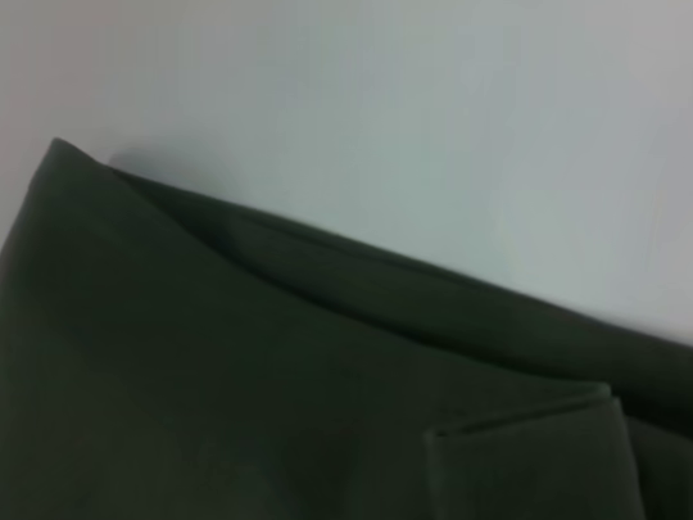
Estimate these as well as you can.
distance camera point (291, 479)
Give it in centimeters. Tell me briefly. Estimated at 24.3cm.
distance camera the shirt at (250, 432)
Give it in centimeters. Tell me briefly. Estimated at 24.9cm.
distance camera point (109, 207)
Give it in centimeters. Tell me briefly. Estimated at 27.7cm.
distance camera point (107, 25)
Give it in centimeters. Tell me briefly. Estimated at 29.6cm.
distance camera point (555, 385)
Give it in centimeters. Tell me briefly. Estimated at 24.4cm.
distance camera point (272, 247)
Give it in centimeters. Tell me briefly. Estimated at 26.9cm.
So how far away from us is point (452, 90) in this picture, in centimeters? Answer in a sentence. Point (452, 90) sits about 27.8cm away.
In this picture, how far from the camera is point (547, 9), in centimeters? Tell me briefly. Roughly 28.1cm from the viewpoint.
